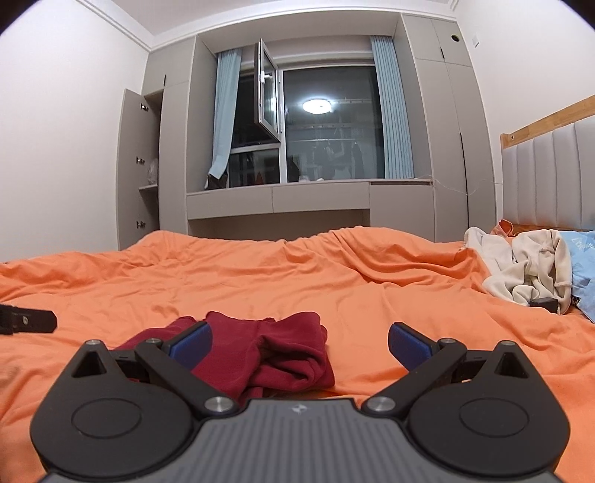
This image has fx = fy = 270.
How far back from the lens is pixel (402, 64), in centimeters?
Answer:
190.2 centimeters
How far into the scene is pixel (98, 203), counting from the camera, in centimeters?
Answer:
163.3 centimeters
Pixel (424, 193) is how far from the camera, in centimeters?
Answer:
176.0 centimeters
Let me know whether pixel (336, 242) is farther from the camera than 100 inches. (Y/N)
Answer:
N
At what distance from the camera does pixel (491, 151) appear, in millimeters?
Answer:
1627 millimeters
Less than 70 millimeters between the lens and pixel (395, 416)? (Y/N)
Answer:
Y
